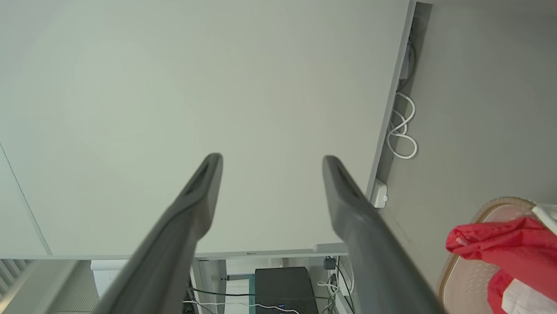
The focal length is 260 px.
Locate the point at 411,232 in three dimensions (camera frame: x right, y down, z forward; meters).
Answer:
(0.415, 0.234, 0.798)

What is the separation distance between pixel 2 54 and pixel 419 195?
3.865 feet

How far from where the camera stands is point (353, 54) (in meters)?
0.687

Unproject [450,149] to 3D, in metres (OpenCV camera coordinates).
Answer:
(0.428, -0.018, 0.627)

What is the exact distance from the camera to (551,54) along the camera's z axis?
390 mm

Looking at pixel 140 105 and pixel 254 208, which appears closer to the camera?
pixel 140 105

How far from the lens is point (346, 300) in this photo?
133.8 centimetres

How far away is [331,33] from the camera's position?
65.5 centimetres

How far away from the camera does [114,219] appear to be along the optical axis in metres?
0.870

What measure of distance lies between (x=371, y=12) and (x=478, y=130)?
1.264 feet

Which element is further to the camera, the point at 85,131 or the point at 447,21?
the point at 85,131

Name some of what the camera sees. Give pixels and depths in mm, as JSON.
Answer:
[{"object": "clothing", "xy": [516, 254], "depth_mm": 333}]

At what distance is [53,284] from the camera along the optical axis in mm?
3218

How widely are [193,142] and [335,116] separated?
43.8 centimetres

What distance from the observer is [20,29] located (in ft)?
1.832

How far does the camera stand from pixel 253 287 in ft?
6.367

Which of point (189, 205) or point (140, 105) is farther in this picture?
point (140, 105)

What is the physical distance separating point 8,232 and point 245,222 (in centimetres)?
84.9
